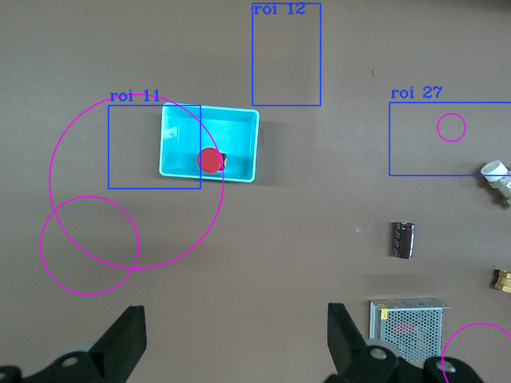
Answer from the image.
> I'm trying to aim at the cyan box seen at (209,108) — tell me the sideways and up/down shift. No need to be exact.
Translate 3 inches to the left and 7 inches up.
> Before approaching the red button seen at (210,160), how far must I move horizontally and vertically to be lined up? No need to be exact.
Shift it 2 inches to the left and 3 inches up.
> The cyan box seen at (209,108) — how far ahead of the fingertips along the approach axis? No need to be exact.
Estimated 12 inches.
